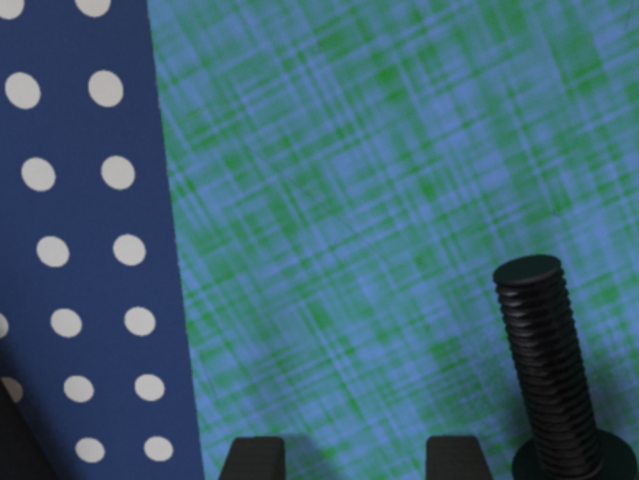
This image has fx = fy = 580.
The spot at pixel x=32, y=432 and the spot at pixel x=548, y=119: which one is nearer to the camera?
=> spot at pixel x=548, y=119
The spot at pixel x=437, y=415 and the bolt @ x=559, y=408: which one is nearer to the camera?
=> bolt @ x=559, y=408
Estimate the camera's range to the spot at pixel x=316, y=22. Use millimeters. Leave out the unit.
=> 99
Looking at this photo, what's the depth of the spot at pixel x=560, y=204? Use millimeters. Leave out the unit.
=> 104
